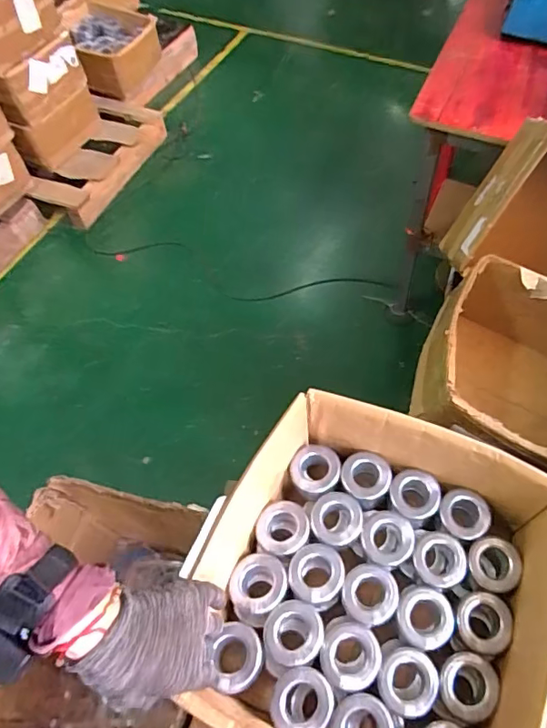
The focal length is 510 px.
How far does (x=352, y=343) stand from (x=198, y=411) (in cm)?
51.9

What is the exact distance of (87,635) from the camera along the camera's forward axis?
1.305 ft

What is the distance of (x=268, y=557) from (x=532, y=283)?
2.110 feet

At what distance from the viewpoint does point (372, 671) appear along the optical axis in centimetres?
50.8

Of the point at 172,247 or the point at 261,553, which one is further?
the point at 172,247

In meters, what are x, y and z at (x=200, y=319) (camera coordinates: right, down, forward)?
(-0.215, -0.138, 1.684)

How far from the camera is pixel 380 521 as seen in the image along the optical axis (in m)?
0.59

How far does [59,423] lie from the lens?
5.096ft

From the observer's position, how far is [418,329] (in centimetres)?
161.9

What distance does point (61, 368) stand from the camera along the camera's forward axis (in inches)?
64.56

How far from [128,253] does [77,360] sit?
1.447 feet

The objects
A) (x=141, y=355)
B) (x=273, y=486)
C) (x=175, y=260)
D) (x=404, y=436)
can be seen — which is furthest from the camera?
(x=175, y=260)

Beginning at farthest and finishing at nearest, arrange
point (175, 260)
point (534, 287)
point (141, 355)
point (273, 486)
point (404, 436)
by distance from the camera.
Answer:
point (175, 260) → point (141, 355) → point (534, 287) → point (273, 486) → point (404, 436)

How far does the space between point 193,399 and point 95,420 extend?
27.2cm

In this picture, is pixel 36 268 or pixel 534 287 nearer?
pixel 534 287

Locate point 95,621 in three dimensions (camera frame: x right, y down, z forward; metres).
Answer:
(-0.127, 0.192, 0.402)

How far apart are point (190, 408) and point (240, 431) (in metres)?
0.16

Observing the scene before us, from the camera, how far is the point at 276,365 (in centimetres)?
161.8

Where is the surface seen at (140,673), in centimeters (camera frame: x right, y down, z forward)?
(-9.8, 24.1, 41.4)

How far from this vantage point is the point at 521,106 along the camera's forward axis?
1.10m

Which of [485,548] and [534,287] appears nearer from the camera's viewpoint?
[485,548]

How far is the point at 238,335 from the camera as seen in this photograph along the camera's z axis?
5.410ft

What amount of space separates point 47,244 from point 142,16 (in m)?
1.03
